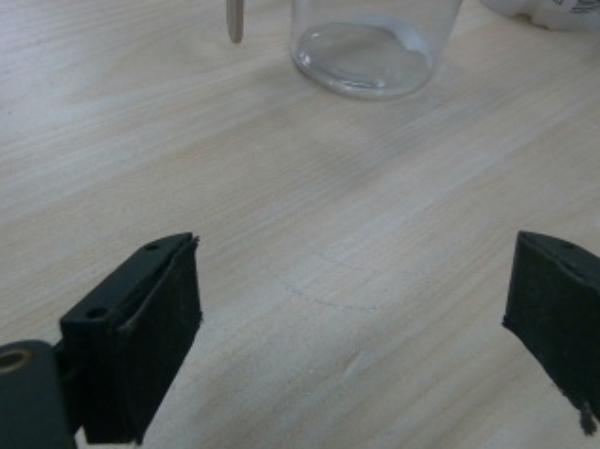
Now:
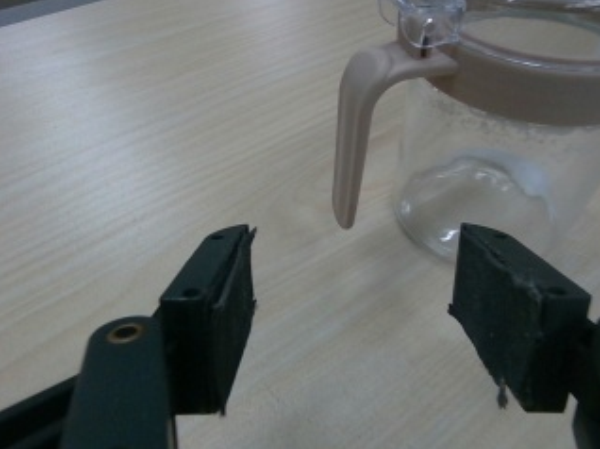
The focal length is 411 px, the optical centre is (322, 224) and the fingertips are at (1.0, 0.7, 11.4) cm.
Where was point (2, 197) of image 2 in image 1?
out of view
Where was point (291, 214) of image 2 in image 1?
[196, 48]
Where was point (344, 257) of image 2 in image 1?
[239, 81]
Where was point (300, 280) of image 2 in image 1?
[197, 95]
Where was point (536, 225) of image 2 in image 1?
[415, 71]
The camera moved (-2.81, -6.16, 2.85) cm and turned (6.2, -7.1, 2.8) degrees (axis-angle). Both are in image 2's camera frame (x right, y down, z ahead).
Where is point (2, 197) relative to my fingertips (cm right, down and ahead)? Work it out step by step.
In image 1: out of view, so can't triangulate
Depth ≈ 21.6 cm
Right of the camera ≈ -17.0 cm
Down from the camera ≈ -1.5 cm
From the fingertips = (right, down, depth) - fingertips = (-17.0, -1.5, 21.6) - (1.0, 0.7, 11.4) = (-18.0, -2.2, 10.2) cm
Between the fingers? no
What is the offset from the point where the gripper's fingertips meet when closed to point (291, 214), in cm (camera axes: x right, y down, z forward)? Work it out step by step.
In image 1: (196, 48)
Lens distortion: small
With the camera's turn undone = (196, 48) rotated by (-6.2, 7.1, -2.8) degrees = (247, 107)
Disparity in y = 107 - 214 = -107 px
Pixels from centre = 107 - 224 = -117 px
Depth = (focal length * move down - pixels from centre * move ahead) / disparity = (411 * (-6.16) - (-117) * 2.85) / (-107) = (-2531.76 - (-333.45)) / (-107) = -2198.31 / (-107) = 20.5 cm
Right of the camera = (x - centre x) * depth / focal length = (291 - 322) * 20.5 / 411 = -1.5 cm
Down from the camera = (y - centre y) * depth / focal length = (214 - 224) * 20.5 / 411 = -0.5 cm
From the fingertips = (right, down, depth) - fingertips = (-1.5, -0.5, 20.5) - (1.0, 0.7, 11.4) = (-2.5, -1.2, 9.1) cm
Between the fingers? no
